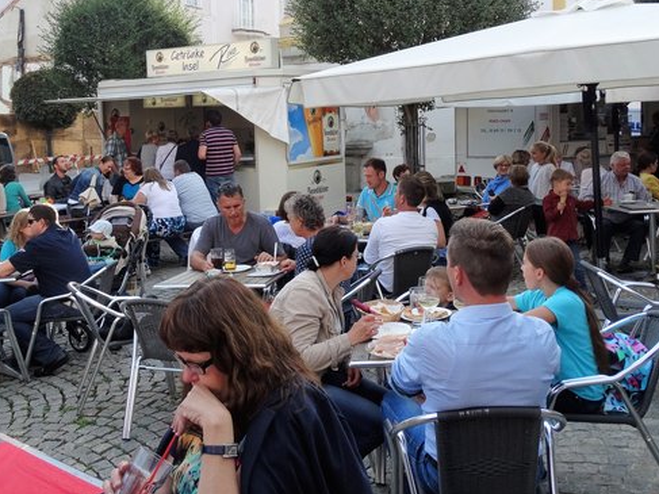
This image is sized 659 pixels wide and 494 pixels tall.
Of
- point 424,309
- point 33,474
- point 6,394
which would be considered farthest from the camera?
point 6,394

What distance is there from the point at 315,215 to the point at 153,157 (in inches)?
363

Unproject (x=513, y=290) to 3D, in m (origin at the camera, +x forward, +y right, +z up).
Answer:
(8.32, 1.83, -0.43)

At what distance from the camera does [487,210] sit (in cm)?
913

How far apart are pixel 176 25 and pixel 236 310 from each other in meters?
25.7

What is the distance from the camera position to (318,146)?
13.7 metres

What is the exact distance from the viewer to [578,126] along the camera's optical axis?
15.7 metres

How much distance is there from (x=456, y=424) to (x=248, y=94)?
33.3ft

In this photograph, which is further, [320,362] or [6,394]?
[6,394]

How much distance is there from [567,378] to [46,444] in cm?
306

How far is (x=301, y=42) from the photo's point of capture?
17631 millimetres

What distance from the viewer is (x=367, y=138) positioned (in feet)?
62.8

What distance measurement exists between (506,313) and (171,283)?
314 cm

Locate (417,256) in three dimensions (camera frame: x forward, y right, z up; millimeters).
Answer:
(6136, 650, -70)

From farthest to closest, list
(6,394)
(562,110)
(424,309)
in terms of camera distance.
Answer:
(562,110) > (6,394) > (424,309)

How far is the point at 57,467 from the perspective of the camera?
8.33ft

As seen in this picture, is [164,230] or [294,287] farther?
[164,230]

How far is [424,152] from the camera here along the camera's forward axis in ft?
59.5

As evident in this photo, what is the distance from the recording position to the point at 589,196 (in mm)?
9796

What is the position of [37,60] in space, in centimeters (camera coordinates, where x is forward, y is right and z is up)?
(3264, -1184, 758)

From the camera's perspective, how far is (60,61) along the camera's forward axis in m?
25.3

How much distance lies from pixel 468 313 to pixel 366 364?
27.6 inches
